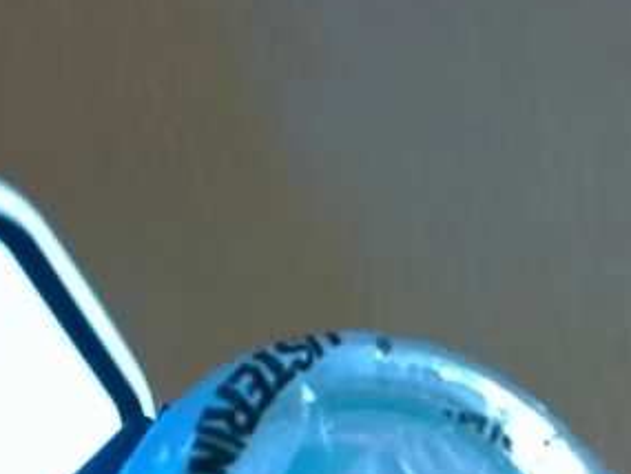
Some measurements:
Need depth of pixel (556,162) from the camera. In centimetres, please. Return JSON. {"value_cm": 21.1}
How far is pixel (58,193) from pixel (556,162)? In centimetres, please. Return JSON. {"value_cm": 15.7}
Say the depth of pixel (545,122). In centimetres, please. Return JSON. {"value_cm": 20.7}
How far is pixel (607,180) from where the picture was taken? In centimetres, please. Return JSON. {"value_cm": 21.2}
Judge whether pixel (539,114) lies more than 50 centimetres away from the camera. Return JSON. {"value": false}
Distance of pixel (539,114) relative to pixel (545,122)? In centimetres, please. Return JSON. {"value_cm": 0.3}
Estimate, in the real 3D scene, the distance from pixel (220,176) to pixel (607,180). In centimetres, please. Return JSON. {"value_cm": 11.7}
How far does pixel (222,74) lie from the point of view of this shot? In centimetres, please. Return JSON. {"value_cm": 21.0}
